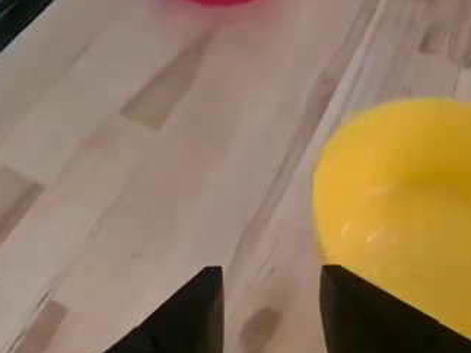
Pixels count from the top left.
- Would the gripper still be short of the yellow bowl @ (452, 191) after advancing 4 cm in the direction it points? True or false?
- True.
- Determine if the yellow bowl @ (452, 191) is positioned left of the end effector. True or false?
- False.
